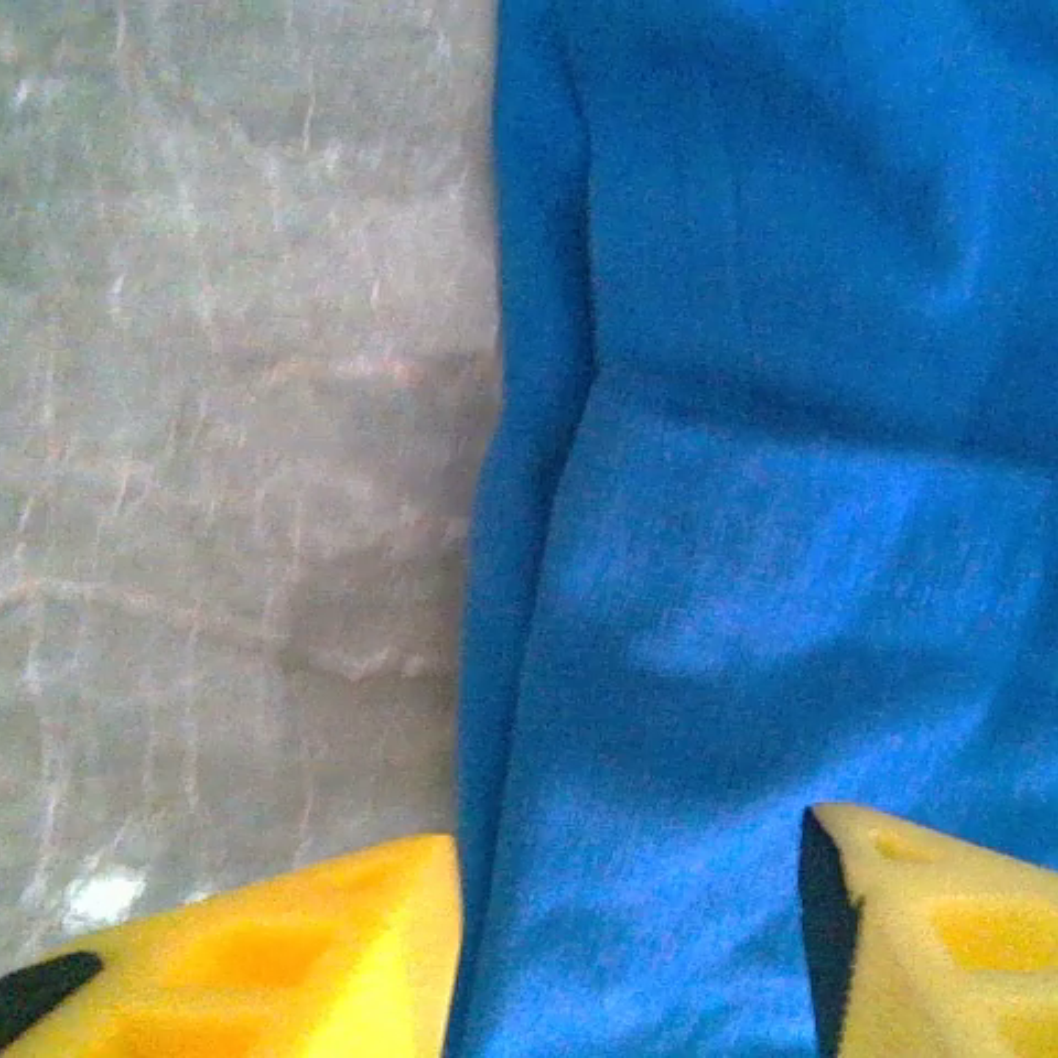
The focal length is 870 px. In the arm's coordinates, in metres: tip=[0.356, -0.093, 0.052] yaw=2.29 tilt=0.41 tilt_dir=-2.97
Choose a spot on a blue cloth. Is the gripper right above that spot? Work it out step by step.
Blue cloth: pixel (1039, 622)
Spot straight below the gripper: (586, 767)
Offset right in the picture ≈ 0.071 m
Offset up in the picture ≈ 0.015 m
Picture right, in the arm's axes = (cos(yaw), sin(yaw)) = (cos(2.29), sin(2.29)) = (-0.659, 0.752)
Picture up, in the arm's axes = (-sin(yaw), cos(yaw)) = (-0.752, -0.659)
Move = offset right * picture right + offset up * picture up = 0.071 * (-0.659, 0.752) + 0.015 * (-0.752, -0.659) = (-0.058, 0.044) m
Goal = tip + move = (0.356, -0.093) + (-0.058, 0.044) = (0.298, -0.049) m
Distance to move = sqrt((-0.058)^2 + 0.044^2) = 0.073 m
Lined up (within 0.02 m)? 0.073 >= 0.02, so no
